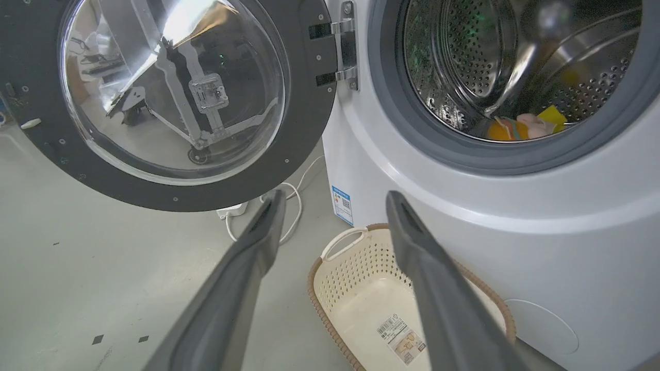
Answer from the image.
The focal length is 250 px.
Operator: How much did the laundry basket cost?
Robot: The photo can't tell us what the basket cost.
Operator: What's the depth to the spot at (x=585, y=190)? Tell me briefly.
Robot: It's roughly 10.8 in from the lens.
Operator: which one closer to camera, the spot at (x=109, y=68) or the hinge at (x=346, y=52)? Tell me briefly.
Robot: The nearer one is the spot at (x=109, y=68).
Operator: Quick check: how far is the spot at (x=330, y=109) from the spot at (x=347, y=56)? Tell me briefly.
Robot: Roughly 3.7 in.
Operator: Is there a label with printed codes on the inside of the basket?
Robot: Yes, a label with printed codes is stuck inside the basket.
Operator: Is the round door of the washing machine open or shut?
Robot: The washing machine's round door is open.
